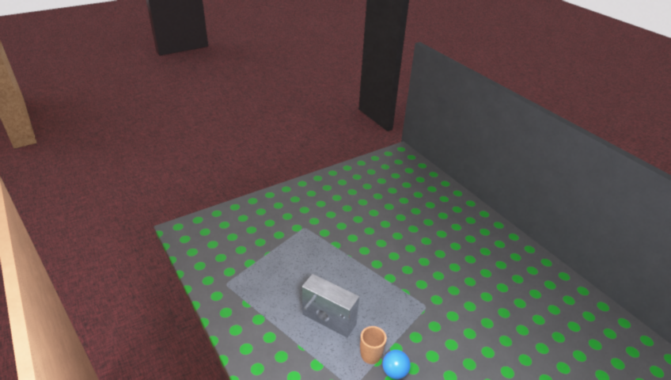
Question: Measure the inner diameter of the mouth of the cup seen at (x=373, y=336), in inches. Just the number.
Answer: 2

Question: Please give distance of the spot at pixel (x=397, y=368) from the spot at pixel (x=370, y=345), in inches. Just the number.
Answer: 4

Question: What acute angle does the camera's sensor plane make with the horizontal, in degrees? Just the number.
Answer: 52

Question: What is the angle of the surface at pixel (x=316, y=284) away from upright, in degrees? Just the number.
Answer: 90

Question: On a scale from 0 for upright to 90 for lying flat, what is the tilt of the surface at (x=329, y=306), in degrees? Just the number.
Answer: 0

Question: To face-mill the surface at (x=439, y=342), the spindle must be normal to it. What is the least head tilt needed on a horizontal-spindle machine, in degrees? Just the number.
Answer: 90

